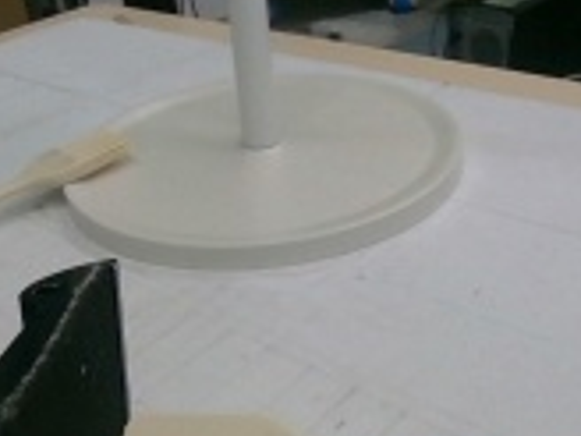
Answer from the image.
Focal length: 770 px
what is distance between the spot at pixel 494,317 and the spot at pixel 472,37
I need it in mm. No need to be exact. Just the number.
=> 1543
How far does the spot at pixel 157,370 lie from the point of view of this shot (mm)? No need to be exact. Just the number.
=> 275
How far away does the spot at pixel 61,136 sit from the point where this was shot (mm)? No need to be exact. Just the number.
=> 476
Camera distance of the spot at pixel 161,356 (mm)? No need to be exact. Just the number.
=> 282
Depth reading at the spot at pixel 494,317 (mm)? No need to be exact. Just the number.
=> 285
If you measured straight from the spot at pixel 161,356 to the spot at pixel 366,391 with a ruler, what would you get (mm)? No need to be exact. Just the number.
=> 78
